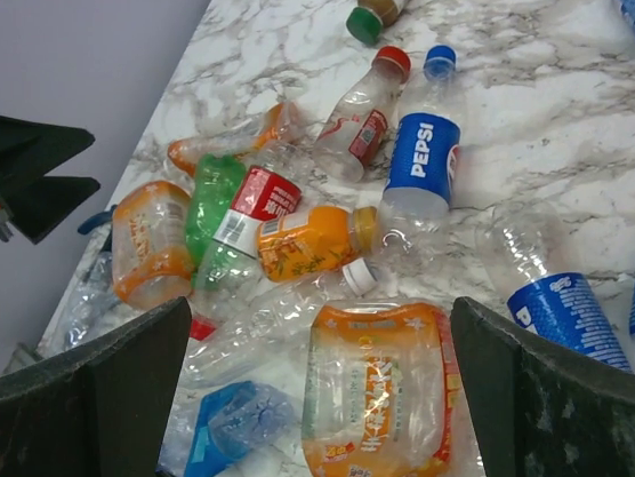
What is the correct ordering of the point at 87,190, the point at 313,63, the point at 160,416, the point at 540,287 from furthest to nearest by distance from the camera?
the point at 313,63 > the point at 87,190 > the point at 540,287 > the point at 160,416

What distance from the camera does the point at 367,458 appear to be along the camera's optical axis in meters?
0.312

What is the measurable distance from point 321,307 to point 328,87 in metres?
0.295

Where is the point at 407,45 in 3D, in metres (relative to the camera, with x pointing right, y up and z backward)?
(0.104, 0.223, -0.515)

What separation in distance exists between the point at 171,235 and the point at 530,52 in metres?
0.425

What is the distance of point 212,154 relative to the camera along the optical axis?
0.544m

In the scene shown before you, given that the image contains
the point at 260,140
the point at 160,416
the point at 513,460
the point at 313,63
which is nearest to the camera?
the point at 513,460

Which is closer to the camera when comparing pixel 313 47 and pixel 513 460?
pixel 513 460

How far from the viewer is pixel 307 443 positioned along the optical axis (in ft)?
1.152

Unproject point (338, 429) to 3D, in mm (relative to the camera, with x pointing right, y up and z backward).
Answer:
(16, -148, -343)

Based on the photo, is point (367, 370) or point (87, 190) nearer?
point (367, 370)

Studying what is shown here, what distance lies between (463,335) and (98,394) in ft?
0.317

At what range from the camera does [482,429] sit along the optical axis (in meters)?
0.114

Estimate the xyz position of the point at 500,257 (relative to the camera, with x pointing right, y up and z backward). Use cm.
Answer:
(13.2, -1.4, -31.7)

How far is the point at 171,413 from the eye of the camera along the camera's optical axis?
0.502m

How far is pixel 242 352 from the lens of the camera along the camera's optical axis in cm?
46.0

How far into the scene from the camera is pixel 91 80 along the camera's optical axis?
0.748 meters

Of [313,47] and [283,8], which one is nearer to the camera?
[313,47]

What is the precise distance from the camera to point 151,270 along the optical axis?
1.676 ft

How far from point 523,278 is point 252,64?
1.736 feet

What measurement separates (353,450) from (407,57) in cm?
38.4

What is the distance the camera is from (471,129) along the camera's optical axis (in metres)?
0.426

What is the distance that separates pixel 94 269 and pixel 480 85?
0.567 metres
